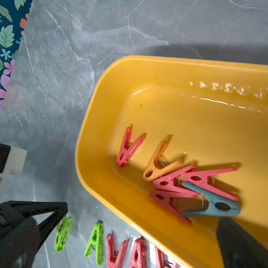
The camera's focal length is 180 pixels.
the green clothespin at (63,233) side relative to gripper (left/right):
left
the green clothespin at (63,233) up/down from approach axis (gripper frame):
down by 17.4 centimetres
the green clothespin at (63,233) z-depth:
27.7 centimetres
